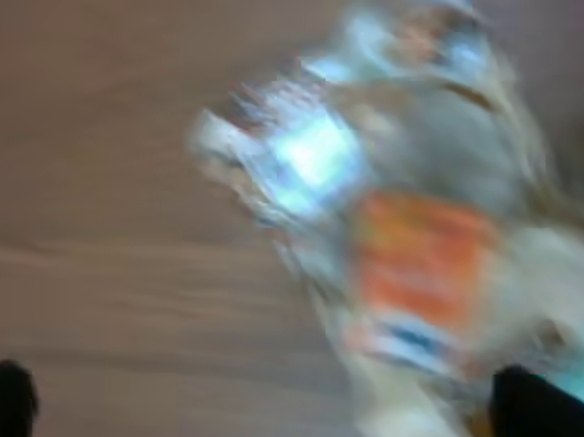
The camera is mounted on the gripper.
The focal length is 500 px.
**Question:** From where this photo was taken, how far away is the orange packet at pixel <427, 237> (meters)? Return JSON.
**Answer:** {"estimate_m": 0.201}

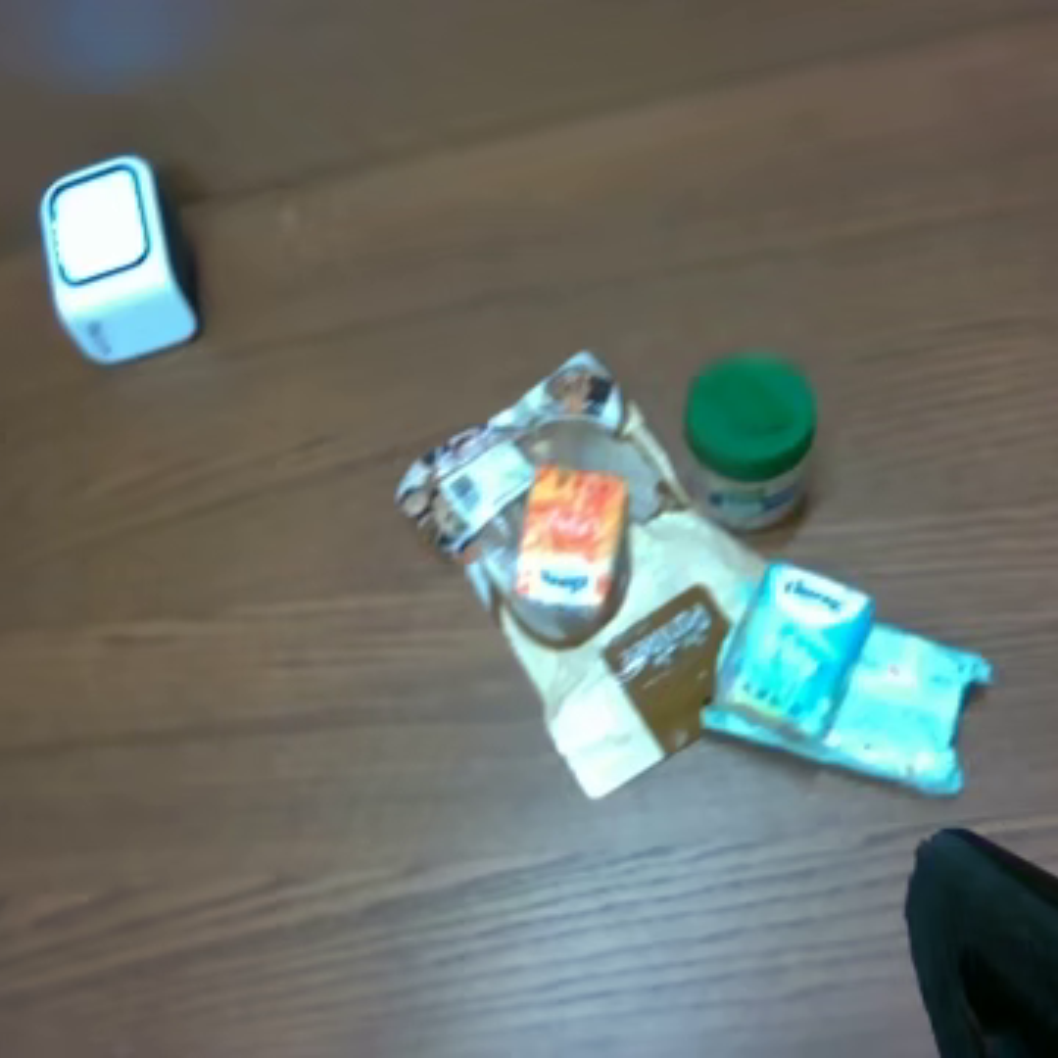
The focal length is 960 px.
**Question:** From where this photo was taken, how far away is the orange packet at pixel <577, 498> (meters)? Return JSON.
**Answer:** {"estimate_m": 0.510}

